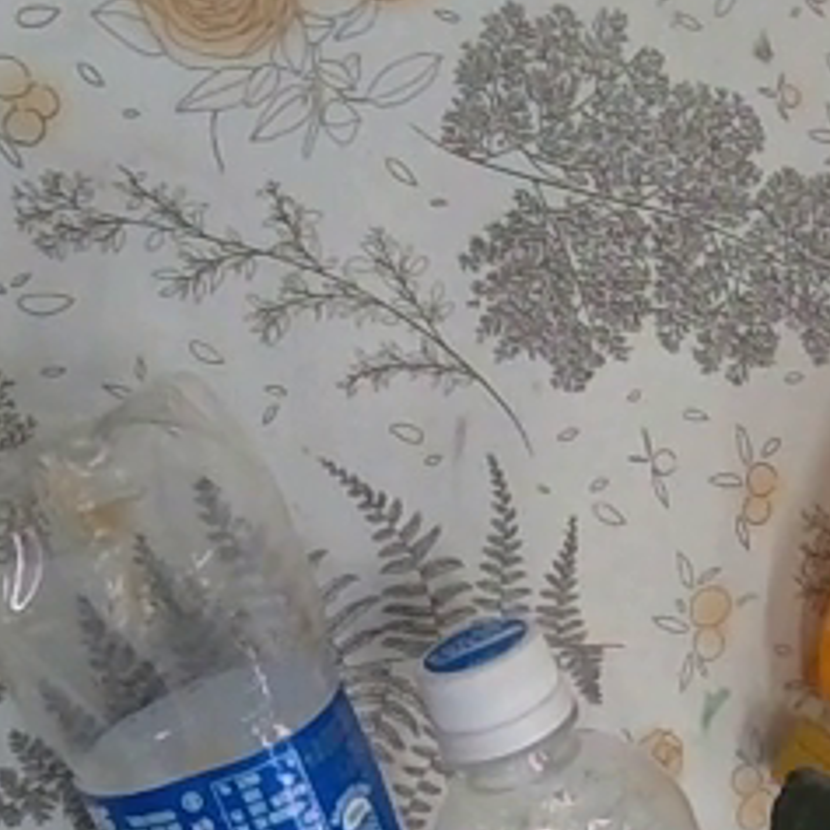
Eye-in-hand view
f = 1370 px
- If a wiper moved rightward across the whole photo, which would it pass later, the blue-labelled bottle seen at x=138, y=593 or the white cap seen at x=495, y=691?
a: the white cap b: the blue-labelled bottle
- a
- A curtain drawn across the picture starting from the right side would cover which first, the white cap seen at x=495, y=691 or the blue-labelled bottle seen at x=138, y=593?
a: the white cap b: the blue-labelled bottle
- a
